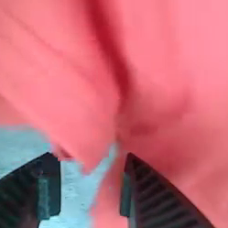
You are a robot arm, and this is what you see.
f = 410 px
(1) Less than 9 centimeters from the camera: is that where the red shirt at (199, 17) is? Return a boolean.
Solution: False
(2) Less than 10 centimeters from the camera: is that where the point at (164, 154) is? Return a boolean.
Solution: False
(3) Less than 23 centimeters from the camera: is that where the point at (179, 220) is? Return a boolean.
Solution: True
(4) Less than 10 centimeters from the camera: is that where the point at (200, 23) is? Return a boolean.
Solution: False
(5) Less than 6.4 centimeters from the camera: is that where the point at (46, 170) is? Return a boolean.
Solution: False
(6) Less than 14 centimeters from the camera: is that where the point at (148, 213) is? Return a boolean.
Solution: True
